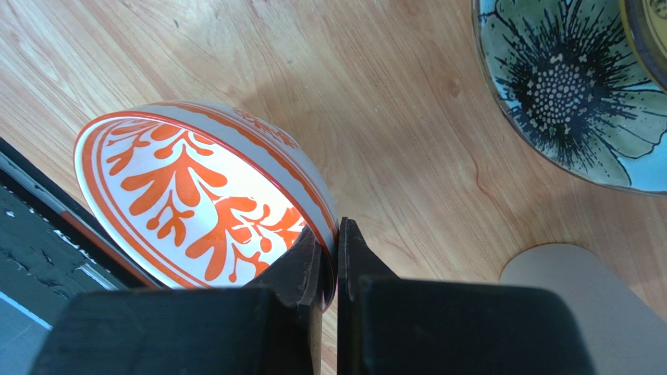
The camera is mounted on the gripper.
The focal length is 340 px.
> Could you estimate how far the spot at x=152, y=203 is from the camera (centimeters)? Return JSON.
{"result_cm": 16.4}
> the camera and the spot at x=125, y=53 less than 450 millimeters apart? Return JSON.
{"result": true}
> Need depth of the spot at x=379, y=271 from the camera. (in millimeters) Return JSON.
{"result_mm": 87}
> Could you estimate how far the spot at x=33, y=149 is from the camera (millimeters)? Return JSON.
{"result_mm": 230}
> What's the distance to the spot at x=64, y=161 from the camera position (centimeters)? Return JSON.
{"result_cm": 23.2}
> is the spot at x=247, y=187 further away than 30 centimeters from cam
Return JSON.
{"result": false}
